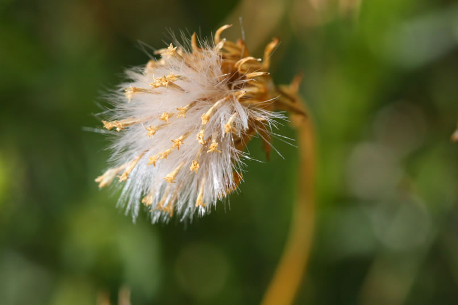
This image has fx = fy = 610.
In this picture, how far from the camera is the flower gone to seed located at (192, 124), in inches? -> 2.0in
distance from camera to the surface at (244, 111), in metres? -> 0.050m
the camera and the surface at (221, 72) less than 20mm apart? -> no
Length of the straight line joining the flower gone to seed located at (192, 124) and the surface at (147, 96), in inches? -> 0.2in
